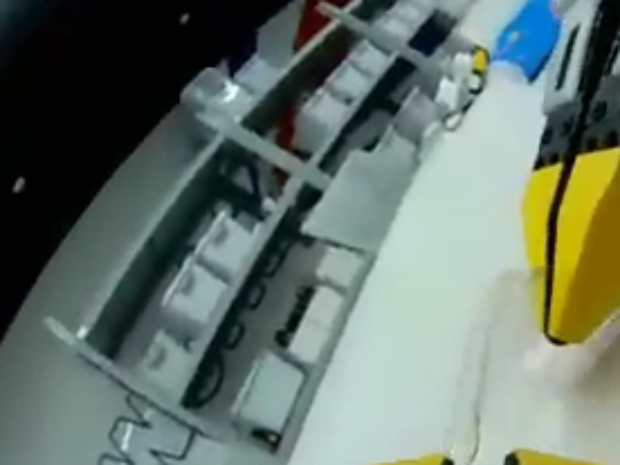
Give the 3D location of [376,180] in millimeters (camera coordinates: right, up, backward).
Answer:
(249, 196, -1802)

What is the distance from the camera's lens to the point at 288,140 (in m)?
3.388

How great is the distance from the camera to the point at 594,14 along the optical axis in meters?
0.121

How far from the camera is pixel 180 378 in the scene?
2321 mm

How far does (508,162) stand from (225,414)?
245.6 cm

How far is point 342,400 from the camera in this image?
752 millimetres

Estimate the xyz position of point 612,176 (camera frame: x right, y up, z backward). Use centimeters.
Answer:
(6.6, 1.3, -9.1)

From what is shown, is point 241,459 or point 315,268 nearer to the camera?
point 241,459

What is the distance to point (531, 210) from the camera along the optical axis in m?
0.134

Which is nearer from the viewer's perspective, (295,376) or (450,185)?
(450,185)

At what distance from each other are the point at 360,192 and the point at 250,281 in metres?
1.296

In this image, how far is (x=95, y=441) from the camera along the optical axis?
2.503 meters

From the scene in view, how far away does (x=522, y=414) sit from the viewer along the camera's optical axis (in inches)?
8.08

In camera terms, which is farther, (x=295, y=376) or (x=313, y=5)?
(x=313, y=5)

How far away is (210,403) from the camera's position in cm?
259.2

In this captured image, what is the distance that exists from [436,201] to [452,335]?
20.33 inches

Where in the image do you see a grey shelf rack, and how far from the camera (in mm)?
(263, 275), 2951 mm

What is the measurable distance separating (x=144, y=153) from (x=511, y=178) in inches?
128.43
